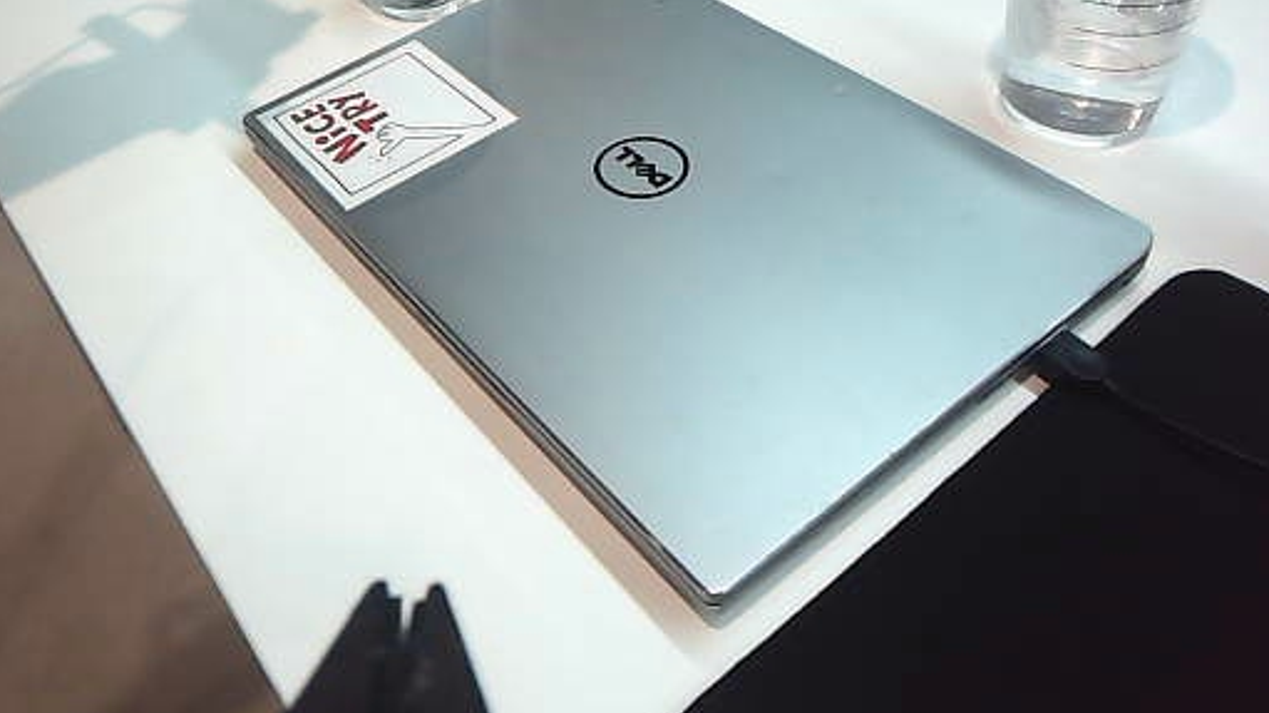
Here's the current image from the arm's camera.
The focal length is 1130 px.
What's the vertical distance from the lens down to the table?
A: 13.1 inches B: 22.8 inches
A: 13.1 inches
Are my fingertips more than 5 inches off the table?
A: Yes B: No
A: Yes
